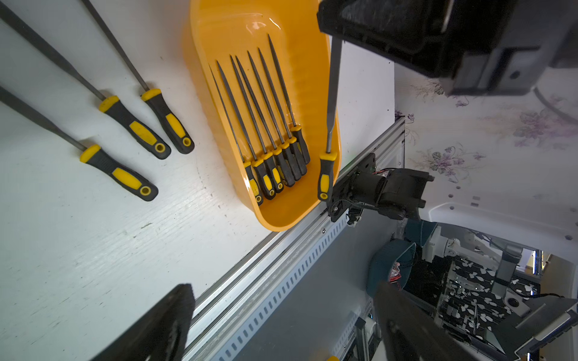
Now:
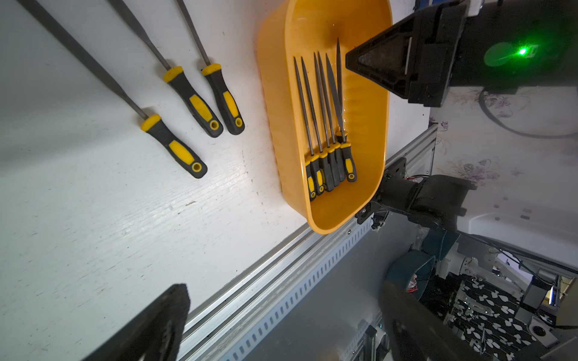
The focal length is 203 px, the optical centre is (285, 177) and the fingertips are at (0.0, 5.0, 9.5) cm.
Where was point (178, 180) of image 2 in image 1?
[129, 205]
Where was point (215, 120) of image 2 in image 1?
[161, 143]
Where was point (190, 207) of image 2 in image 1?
[146, 229]
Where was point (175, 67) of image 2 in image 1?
[110, 97]
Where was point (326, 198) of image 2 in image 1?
[287, 194]
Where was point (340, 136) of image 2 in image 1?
[295, 131]
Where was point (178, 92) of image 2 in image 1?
[117, 120]
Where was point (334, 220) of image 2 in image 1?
[292, 216]
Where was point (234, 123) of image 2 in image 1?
[181, 143]
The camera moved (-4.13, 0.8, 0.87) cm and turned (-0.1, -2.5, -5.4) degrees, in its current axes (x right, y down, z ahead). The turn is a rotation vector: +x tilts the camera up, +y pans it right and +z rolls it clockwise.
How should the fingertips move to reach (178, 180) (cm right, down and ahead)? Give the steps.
Same point in image 1: (129, 205)
Lens distortion: small
With the camera's turn undone = (129, 205) rotated by (0.1, 2.5, 5.4) degrees = (141, 190)
Shift in x = 141 - 178 = -37 px
Pixels from centre = 141 - 285 = -144 px
Depth = (focal length * move right - pixels from centre * move ahead) / shift = (203 * (-4.13) - (-144) * 0.87) / (-37) = (-838.39 - (-125.28)) / (-37) = -713.11 / (-37) = 19.3 cm
Right of the camera = (x - centre x) * depth / focal length = (178 - 285) * 19.3 / 203 = -10.2 cm
Down from the camera = (y - centre y) * depth / focal length = (180 - 177) * 19.3 / 203 = 0.3 cm
From the fingertips = (right, down, depth) - fingertips = (-10.2, 0.3, 19.3) - (0.0, 5.0, 9.5) = (-10.2, -4.7, 9.8) cm
Between the fingers? no
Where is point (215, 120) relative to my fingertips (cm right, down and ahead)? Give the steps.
Same point in image 1: (161, 143)
Lens distortion: small
With the camera's turn undone = (161, 143) rotated by (0.1, 2.5, 5.4) degrees = (176, 133)
Shift in x = 176 - 215 = -39 px
Pixels from centre = 176 - 285 = -109 px
Depth = (focal length * move right - pixels from centre * move ahead) / shift = (203 * (-4.13) - (-109) * 0.87) / (-39) = (-838.39 - (-94.83)) / (-39) = -743.56 / (-39) = 19.1 cm
Right of the camera: about -6.6 cm
Down from the camera: about -5.0 cm
From the fingertips = (right, down, depth) - fingertips = (-6.6, -5.0, 19.1) - (0.0, 5.0, 9.5) = (-6.6, -10.0, 9.6) cm
Between the fingers? no
